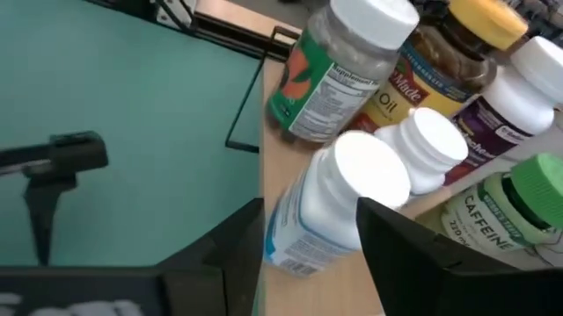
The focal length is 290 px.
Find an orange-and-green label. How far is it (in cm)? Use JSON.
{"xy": [330, 75], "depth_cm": 16.8}
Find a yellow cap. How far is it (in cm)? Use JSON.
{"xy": [489, 21], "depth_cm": 16.5}
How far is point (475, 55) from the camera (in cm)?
17.8
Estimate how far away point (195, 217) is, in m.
0.312
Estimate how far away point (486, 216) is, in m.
0.177
